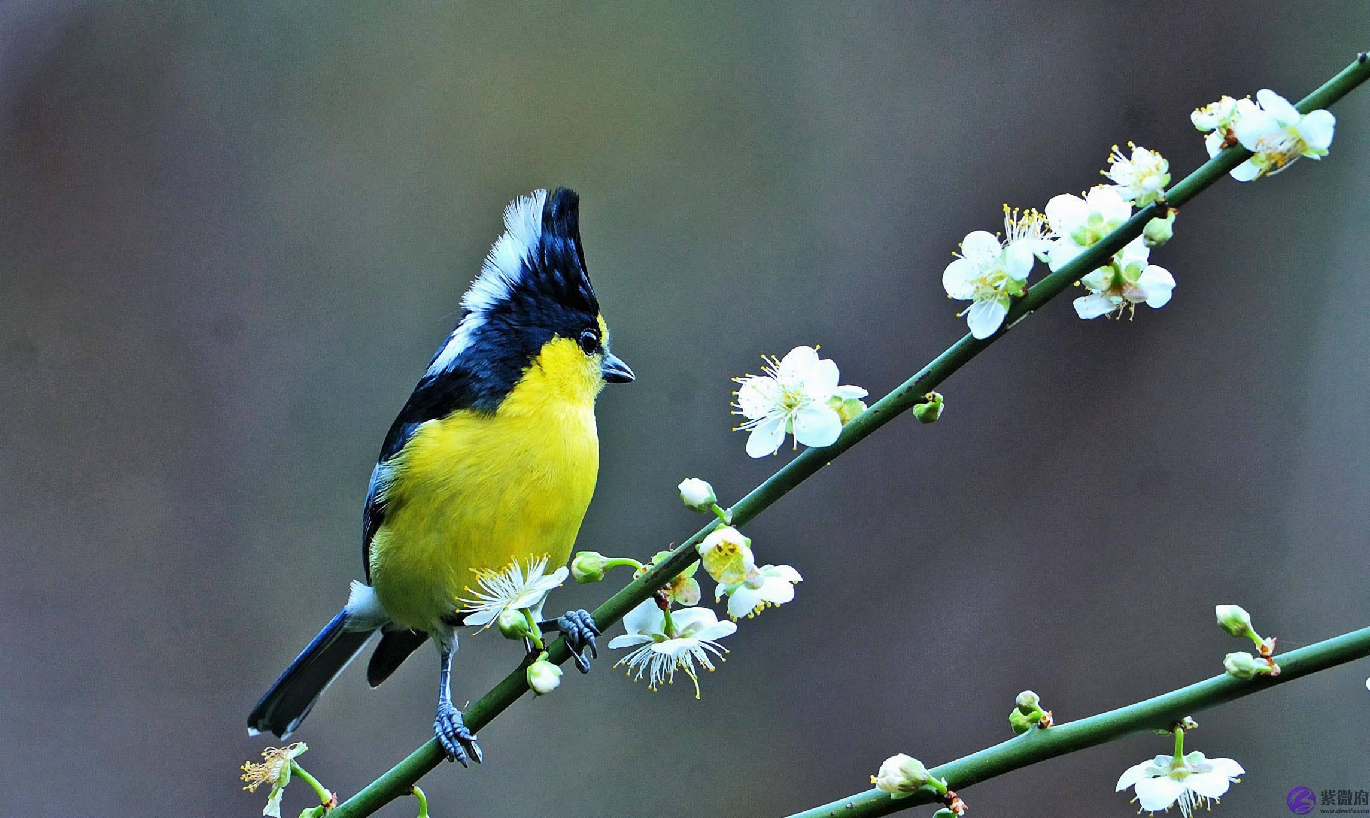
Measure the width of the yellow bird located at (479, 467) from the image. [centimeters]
5.0cm.
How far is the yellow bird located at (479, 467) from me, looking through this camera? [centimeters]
34.5cm.
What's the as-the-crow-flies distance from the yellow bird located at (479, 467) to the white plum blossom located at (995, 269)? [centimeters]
14.9cm.
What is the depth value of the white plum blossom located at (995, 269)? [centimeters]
23.8cm.
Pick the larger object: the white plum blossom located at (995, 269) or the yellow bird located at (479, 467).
The yellow bird.
